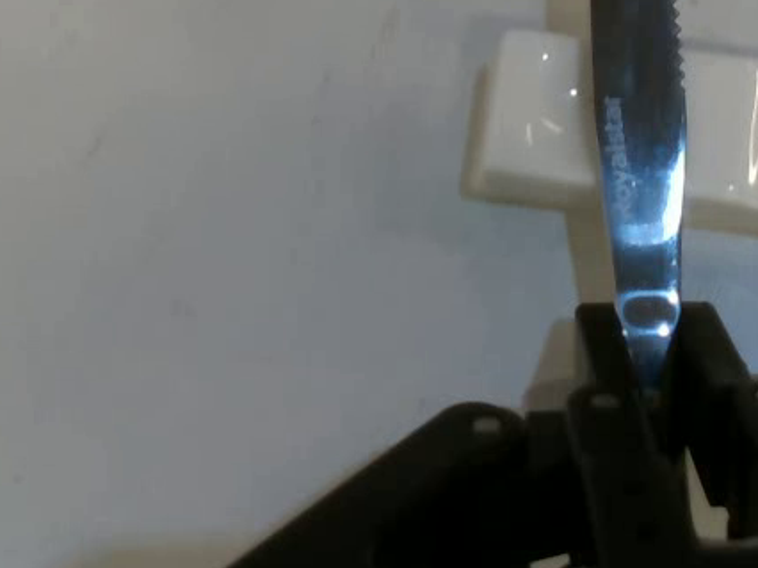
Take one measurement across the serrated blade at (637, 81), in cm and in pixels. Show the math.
Physical size ≈ 1.5 cm
Edges: (593, 85), (681, 79)
Size in the image = √((681 - 593)² + (85 - 79)²) = 88 px
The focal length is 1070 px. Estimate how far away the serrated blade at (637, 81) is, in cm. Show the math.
Depth = focal length · physical size / size in the image = 1070 · 1.5 / 88 = 18.2 cm
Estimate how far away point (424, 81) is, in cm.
23.1
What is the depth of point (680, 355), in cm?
16.8
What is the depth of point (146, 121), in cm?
23.1
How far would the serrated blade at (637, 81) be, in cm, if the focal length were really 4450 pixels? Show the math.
Depth = focal length · physical size / size in the image = 4450 · 1.5 / 88 = 75.9 cm
